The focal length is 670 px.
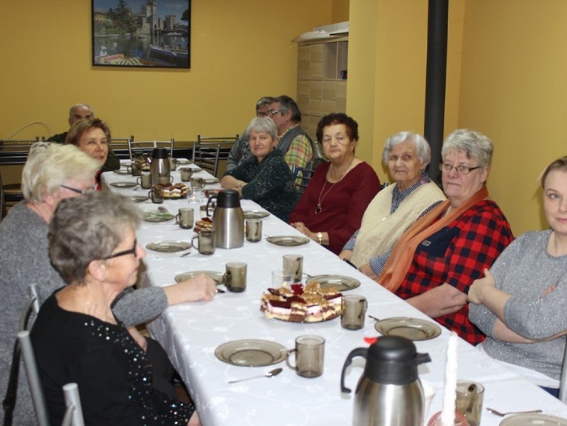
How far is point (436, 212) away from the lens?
8.89 ft

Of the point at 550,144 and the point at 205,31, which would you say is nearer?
the point at 550,144

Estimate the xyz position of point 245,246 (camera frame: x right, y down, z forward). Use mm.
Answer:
(-161, 141, 2825)

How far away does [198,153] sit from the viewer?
6674 millimetres

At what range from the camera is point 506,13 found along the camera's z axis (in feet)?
14.5

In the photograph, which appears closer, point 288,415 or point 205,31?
point 288,415

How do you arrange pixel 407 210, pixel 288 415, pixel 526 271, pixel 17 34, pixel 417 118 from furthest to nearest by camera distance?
pixel 17 34 > pixel 417 118 > pixel 407 210 > pixel 526 271 > pixel 288 415

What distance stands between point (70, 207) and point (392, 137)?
1895 mm

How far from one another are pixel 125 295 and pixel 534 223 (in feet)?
9.91

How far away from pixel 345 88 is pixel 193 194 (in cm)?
262

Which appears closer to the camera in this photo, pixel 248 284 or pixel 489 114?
pixel 248 284

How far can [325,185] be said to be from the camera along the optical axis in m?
3.80

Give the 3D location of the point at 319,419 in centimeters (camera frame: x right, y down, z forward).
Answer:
(7, 42, 136)

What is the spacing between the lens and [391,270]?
2.71 meters

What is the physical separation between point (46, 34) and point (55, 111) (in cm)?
75

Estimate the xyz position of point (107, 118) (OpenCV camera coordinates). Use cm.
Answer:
(-183, -98, 696)

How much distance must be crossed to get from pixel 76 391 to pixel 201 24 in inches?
251

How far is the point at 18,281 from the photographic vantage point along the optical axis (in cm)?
185

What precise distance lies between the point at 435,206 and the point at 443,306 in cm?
63

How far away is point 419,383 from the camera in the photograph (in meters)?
1.14

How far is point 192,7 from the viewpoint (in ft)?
23.0

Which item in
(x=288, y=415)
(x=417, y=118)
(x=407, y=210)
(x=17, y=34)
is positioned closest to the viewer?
(x=288, y=415)

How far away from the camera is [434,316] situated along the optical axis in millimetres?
2439
